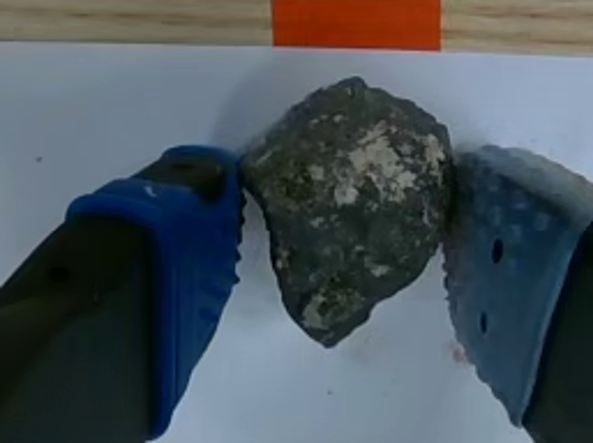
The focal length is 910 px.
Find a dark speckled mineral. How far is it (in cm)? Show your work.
Pixel: (344, 178)
Opposite edges: (272, 261), (439, 122)
Span in the image = √((439 - 272)² + (261 - 122)²) = 217 px
Physical span ≈ 3.0 cm
Distance from the camera = focal length · physical span / span in the image = 910 · 3.0 / 217 = 12.6 cm
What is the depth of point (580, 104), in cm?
11.4
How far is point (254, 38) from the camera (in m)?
0.11
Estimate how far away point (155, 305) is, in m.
0.11
